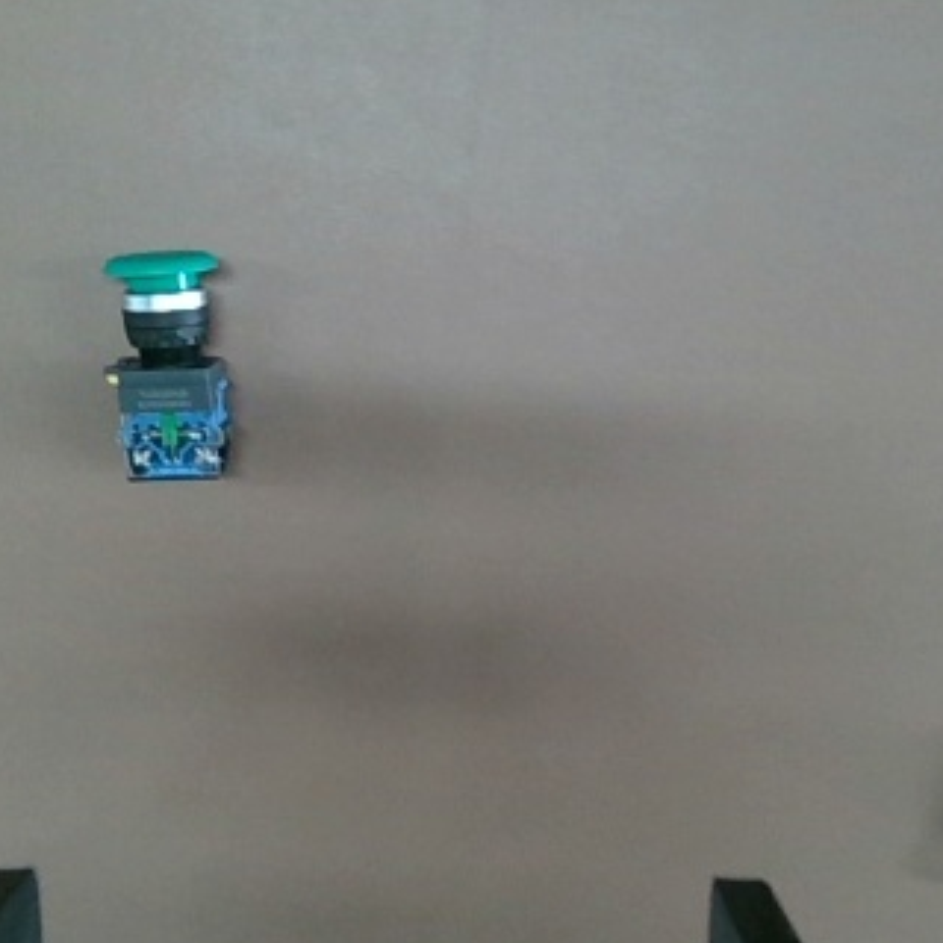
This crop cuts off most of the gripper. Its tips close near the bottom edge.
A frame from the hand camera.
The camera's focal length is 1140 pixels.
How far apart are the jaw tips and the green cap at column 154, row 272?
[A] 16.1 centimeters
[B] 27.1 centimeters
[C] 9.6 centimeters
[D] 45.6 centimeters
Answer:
B
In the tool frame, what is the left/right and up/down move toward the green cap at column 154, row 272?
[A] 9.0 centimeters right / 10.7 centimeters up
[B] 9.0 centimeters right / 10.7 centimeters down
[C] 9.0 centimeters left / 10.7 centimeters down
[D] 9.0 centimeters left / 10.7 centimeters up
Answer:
D
